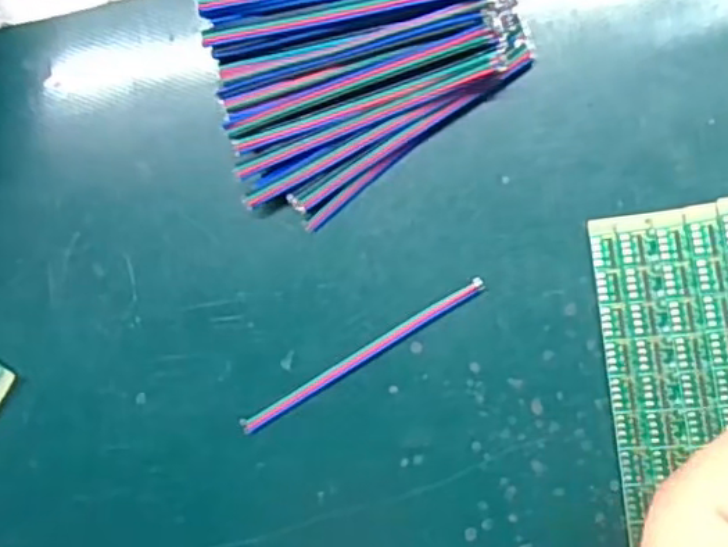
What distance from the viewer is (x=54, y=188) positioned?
31.1cm

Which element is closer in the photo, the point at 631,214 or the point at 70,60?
the point at 631,214

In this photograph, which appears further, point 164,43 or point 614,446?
point 164,43

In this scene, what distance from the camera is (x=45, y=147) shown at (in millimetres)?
312

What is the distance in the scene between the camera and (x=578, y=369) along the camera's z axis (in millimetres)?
277

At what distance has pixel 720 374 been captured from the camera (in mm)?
260

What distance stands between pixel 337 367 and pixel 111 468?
0.092 meters

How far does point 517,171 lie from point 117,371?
0.534 ft

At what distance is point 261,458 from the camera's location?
0.292 m

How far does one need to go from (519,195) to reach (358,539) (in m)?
0.134

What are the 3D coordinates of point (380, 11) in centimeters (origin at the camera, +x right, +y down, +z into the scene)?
(0.6, -8.9, 27.3)

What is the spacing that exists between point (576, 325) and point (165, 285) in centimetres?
14.9

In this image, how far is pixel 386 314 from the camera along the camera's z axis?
0.290 metres

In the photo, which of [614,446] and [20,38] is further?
[20,38]

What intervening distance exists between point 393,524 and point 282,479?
42mm

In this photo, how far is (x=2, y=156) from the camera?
0.317 metres

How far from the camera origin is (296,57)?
0.915 feet

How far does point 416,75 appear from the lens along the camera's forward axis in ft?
0.907

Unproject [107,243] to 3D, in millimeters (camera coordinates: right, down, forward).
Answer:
(-96, -11, 305)

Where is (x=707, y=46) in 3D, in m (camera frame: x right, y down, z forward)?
(0.118, -0.078, 0.273)
